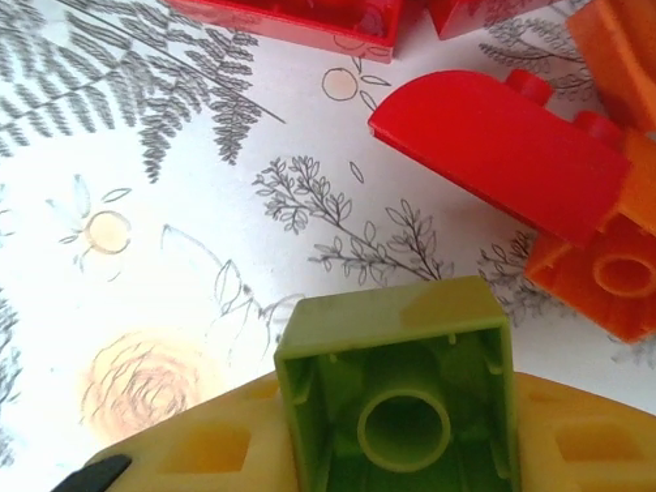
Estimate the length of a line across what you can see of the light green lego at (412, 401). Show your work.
Real size: about 3.1 cm
Edges: (285, 410), (513, 394)
Size in the image = sqrt((513 - 285)^2 + (410 - 394)^2) = 229 px
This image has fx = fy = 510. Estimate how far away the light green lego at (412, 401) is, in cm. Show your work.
Depth = focal length * real size / size in the image = 510 * 3.1 / 229 = 6.9 cm
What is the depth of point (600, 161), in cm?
9.5
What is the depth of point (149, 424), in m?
0.127
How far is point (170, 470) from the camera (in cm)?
6.1
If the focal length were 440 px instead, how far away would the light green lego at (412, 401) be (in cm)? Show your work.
Depth = focal length * real size / size in the image = 440 * 3.1 / 229 = 6.0 cm
